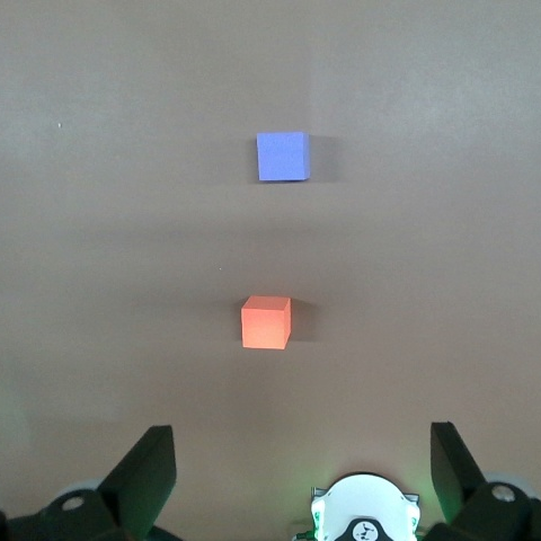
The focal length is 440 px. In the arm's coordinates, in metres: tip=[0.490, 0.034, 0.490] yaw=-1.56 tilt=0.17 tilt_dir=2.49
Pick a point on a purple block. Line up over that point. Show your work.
Purple block: pixel (282, 156)
Where the gripper would land: (355, 230)
Gap right in the picture ≈ -0.092 m
Gap up in the picture ≈ 0.105 m
Picture right, in the arm's axes = (cos(yaw), sin(yaw)) = (cos(-1.56), sin(-1.56)) = (0.011, -1.000)
Picture up, in the arm's axes = (-sin(yaw), cos(yaw)) = (1.000, 0.011)
Move = gap right × picture right + gap up × picture up = -0.092 × (0.011, -1.000) + 0.105 × (1.000, 0.011) = (0.104, 0.093) m
Target = tip + move = (0.490, 0.034) + (0.104, 0.093) = (0.594, 0.127) m
Distance to move = √(0.104² + 0.093²) = 0.140 m
Lined up before moving (within 0.02 m)? 0.140 ≥ 0.02, so no
